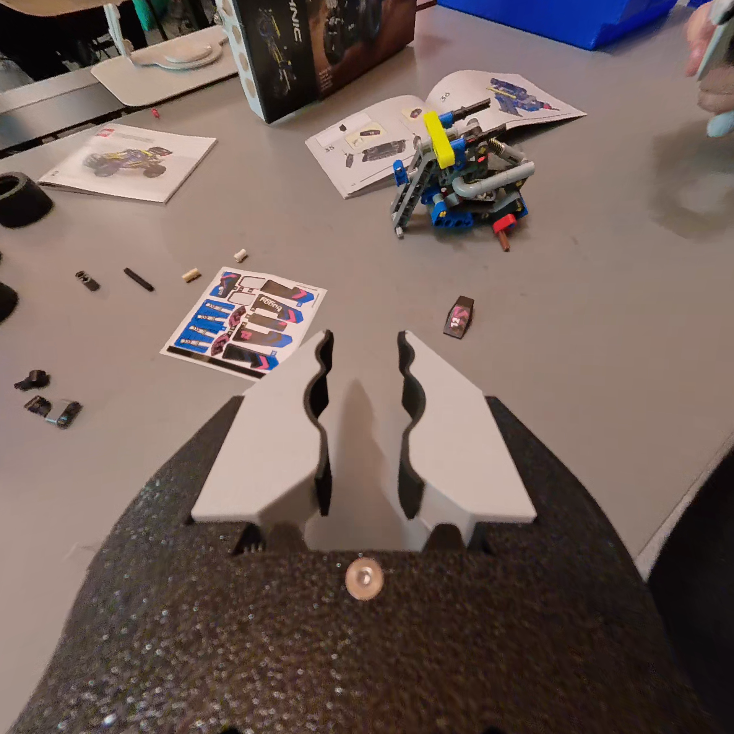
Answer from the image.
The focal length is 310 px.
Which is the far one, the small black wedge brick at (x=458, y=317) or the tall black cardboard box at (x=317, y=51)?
The tall black cardboard box

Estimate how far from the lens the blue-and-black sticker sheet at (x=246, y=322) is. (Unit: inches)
8.1 in

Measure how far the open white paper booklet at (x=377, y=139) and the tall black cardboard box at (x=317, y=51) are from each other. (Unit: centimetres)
12.8 cm

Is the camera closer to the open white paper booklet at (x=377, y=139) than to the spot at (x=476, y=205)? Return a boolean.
False

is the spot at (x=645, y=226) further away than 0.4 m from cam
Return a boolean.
False

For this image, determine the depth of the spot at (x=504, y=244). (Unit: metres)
0.223 m

